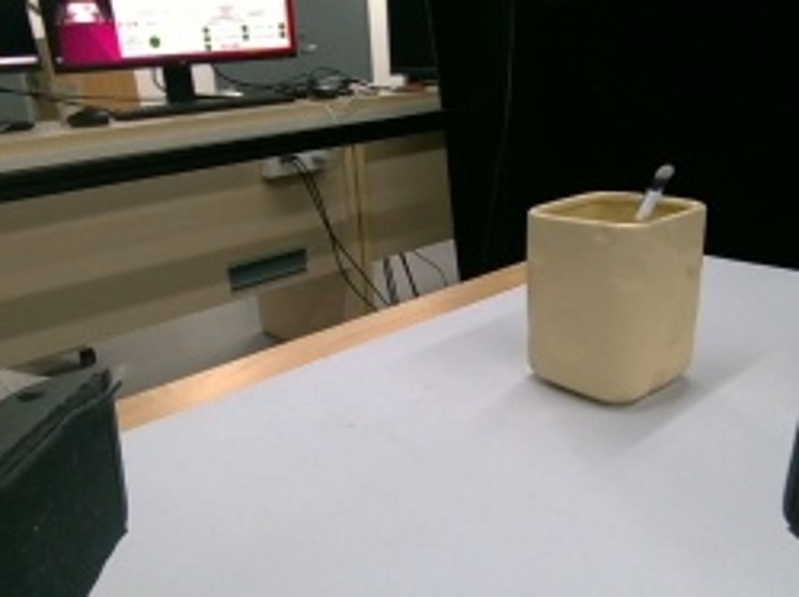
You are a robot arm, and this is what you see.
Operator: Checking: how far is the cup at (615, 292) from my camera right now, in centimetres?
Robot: The camera is 37.5cm from the cup at (615, 292).
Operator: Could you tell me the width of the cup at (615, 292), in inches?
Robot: 3.8in, roughly.
